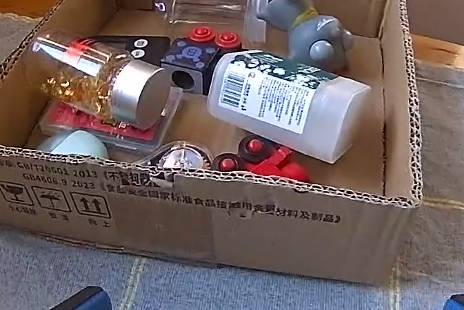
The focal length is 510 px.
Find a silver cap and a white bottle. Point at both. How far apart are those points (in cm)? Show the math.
Silver cap: pixel (140, 87), depth: about 28.6 cm
White bottle: pixel (309, 109), depth: about 27.8 cm
Offset in the image plane: about 9.7 cm
Depth offset = 28.6 - 27.8 = 0.8 cm
Straight-line distance = sqrt(offset in the image plane^2 + depth offset^2) = sqrt(9.7^2 + 0.8^2) = 9.7 cm
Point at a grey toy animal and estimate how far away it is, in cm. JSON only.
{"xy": [320, 40], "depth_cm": 35.2}
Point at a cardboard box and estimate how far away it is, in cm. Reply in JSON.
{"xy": [343, 227], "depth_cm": 24.5}
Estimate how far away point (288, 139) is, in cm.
29.0
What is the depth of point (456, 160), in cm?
36.4
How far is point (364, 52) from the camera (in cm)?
41.9
